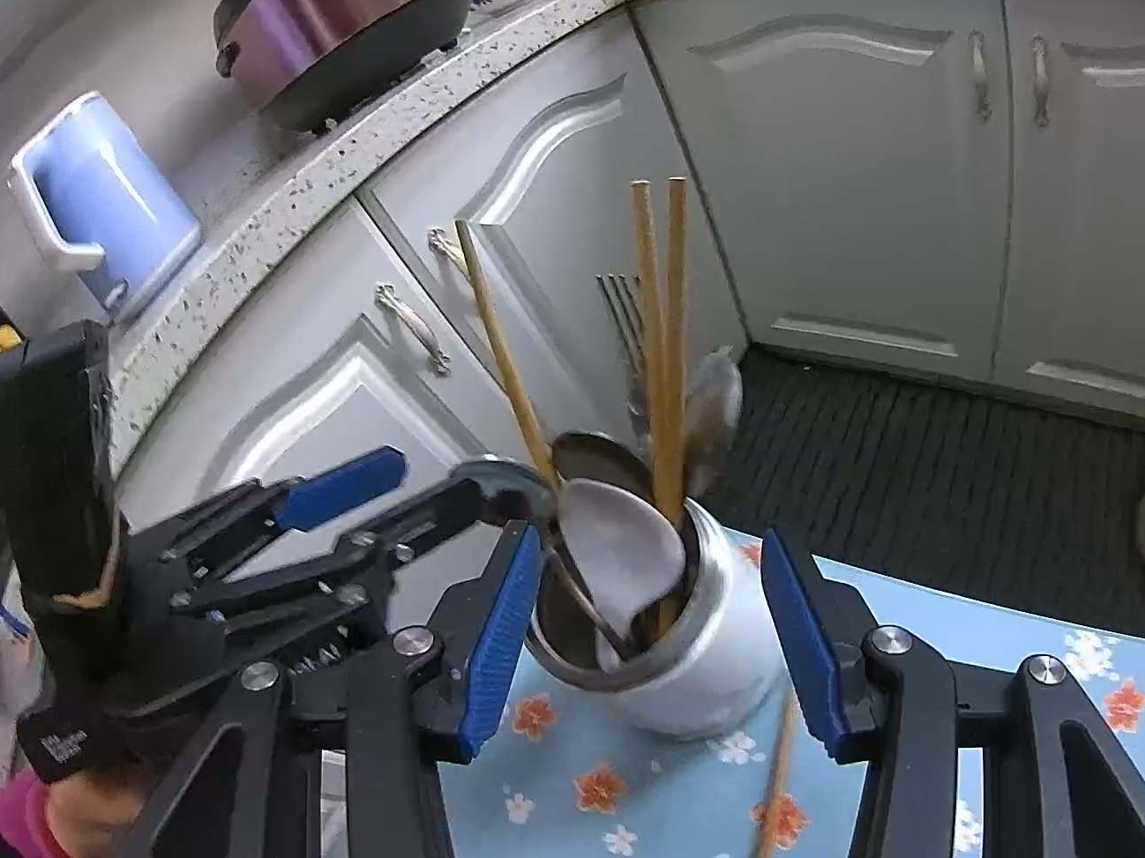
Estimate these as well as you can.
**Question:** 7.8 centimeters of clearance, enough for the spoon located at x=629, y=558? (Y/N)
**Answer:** Y

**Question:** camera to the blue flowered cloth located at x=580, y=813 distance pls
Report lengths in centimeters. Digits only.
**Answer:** 23.6

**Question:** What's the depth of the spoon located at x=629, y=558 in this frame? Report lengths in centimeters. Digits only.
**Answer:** 19.4

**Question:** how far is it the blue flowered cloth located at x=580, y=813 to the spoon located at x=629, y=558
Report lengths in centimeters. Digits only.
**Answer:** 17.8

